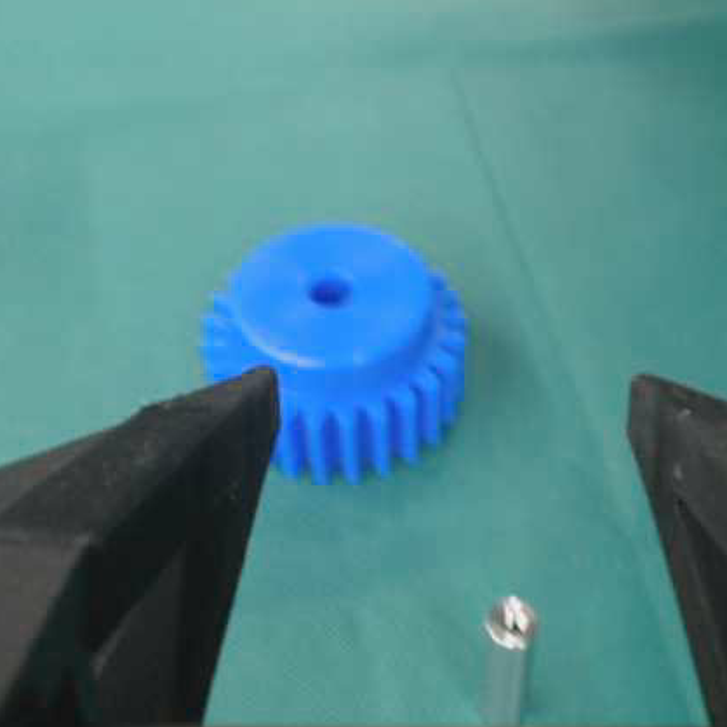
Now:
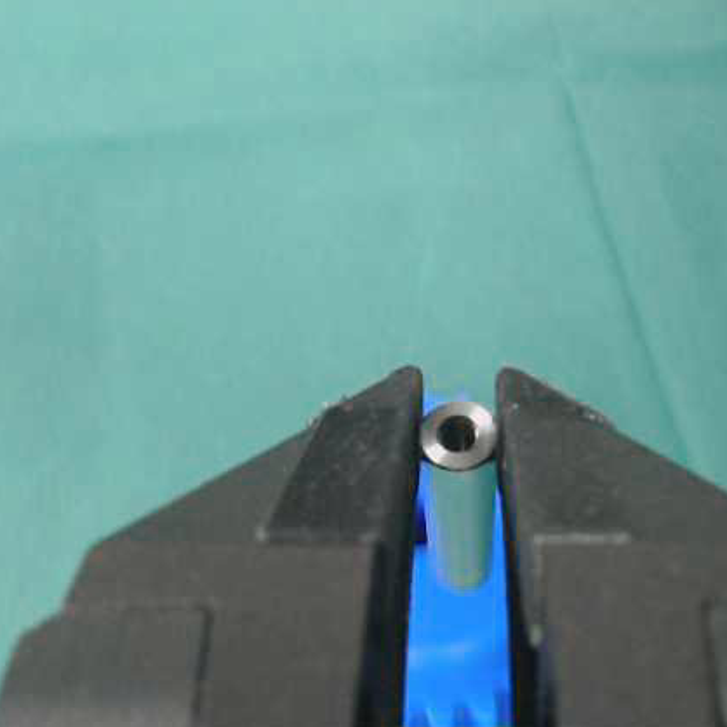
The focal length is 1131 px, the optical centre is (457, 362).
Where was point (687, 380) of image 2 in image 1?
[545, 247]
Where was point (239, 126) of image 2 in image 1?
[201, 97]
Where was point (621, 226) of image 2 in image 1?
[496, 153]
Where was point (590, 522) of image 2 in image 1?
on the gripper
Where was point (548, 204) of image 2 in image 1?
[440, 140]
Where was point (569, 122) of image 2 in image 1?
[456, 88]
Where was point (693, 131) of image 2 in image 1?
[550, 91]
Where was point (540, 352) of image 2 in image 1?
[434, 234]
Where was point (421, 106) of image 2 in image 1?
[342, 81]
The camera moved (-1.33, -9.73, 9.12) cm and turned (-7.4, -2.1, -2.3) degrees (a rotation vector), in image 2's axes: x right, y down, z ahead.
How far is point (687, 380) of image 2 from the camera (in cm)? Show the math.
In image 1: (545, 247)
Lens distortion: small
Corrected for the turn = (545, 247) rotated by (7.4, 2.1, 2.3) degrees = (597, 101)
Disparity in y = 101 − 380 = -279 px
Pixels from centre = 101 − 362 = -261 px
Depth = (focal length × move down − pixels from centre × move ahead) / disparity = (1131 × (-9.73) − (-261) × 9.12) / (-279) = (-11004.63 − (-2380.32)) / (-279) = -8624.31 / (-279) = 30.9 cm
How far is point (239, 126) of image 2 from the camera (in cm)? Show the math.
In image 1: (201, 97)
Lens distortion: small
Corrected for the turn = (201, 97) rotated by (7.4, 2.1, 2.3) degrees = (249, -70)
Disparity in y = -70 − 126 = -196 px
Pixels from centre = -70 − 362 = -432 px
Depth = (focal length × move down − pixels from centre × move ahead) / disparity = (1131 × (-9.73) − (-432) × 9.12) / (-196) = (-11004.63 − (-3939.84)) / (-196) = -7064.79 / (-196) = 36.0 cm
